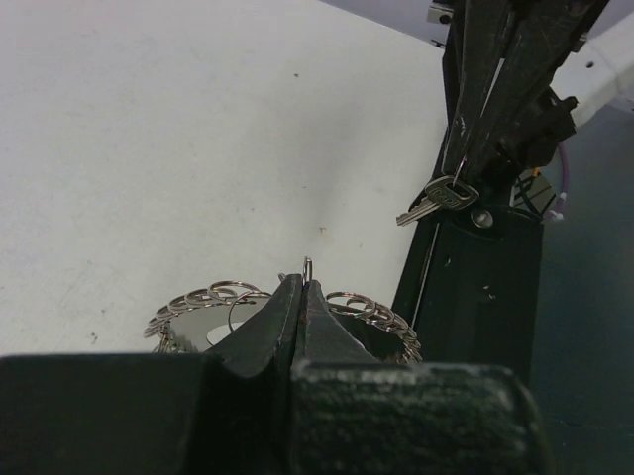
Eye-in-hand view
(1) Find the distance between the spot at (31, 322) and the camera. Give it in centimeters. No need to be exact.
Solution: 37 cm.
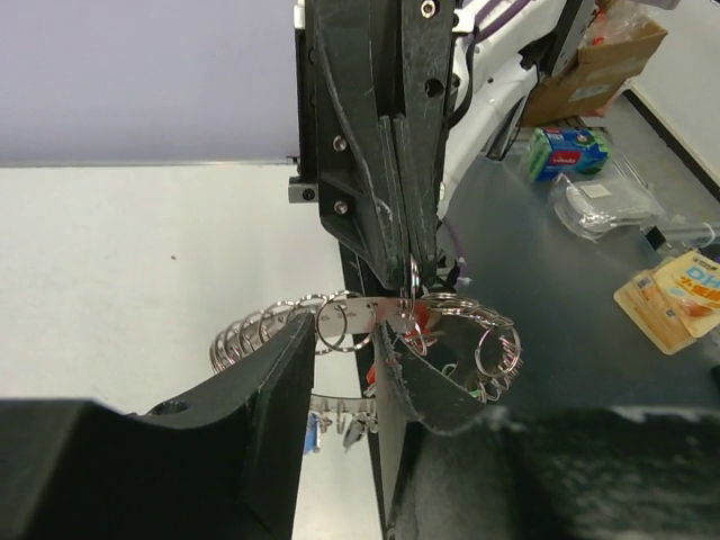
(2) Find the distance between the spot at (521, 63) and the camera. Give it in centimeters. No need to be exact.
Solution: 46 cm.
